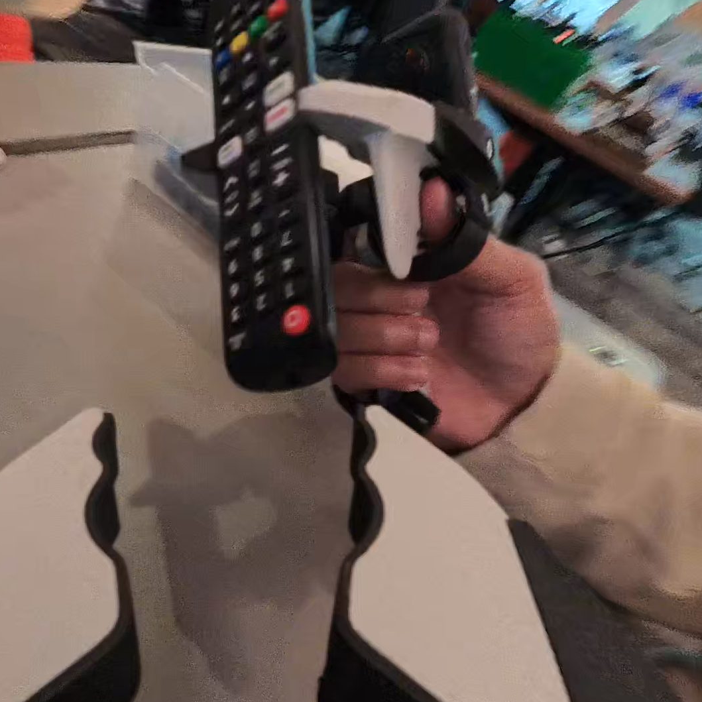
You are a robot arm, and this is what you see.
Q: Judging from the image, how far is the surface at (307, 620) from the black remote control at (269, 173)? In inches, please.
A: 7.6 inches
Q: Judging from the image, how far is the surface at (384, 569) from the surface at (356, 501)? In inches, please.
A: 1.0 inches
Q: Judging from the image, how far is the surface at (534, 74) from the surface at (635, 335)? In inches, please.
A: 68.9 inches
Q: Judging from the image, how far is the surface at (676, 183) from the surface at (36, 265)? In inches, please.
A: 67.8 inches
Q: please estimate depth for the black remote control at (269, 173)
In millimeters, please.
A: 191 millimeters
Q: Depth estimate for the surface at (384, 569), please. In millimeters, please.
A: 78 millimeters
